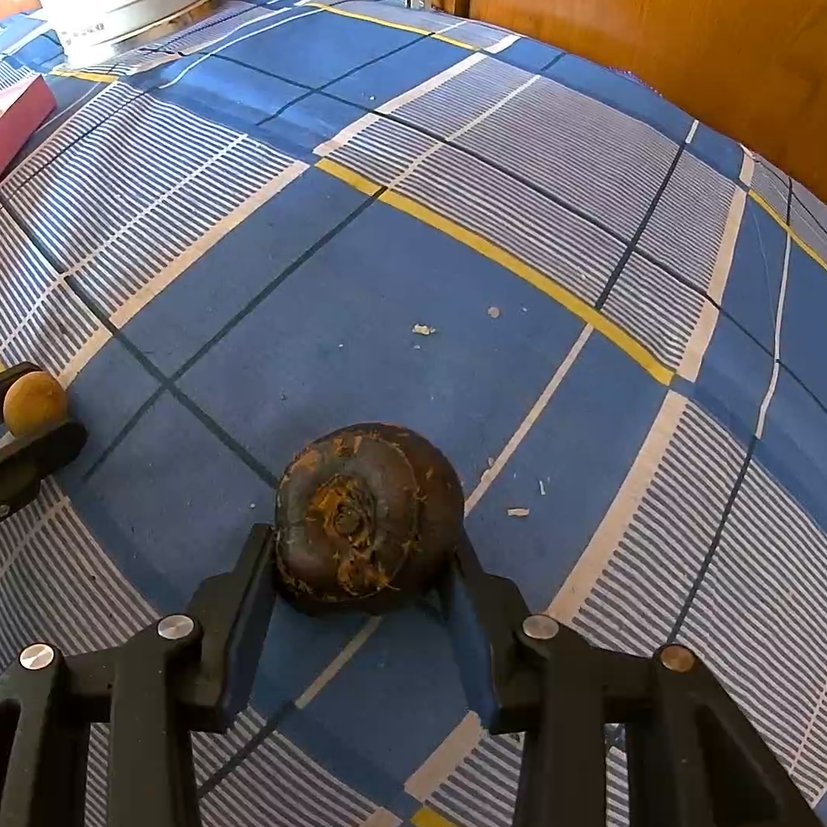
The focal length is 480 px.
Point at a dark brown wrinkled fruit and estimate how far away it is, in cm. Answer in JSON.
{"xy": [368, 502], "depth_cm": 10.1}
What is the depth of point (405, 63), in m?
0.218
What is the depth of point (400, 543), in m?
0.096
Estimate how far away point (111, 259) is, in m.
0.166
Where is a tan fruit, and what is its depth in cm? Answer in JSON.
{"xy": [37, 401], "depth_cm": 12.8}
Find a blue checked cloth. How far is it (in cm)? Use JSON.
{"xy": [669, 359], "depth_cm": 14.0}
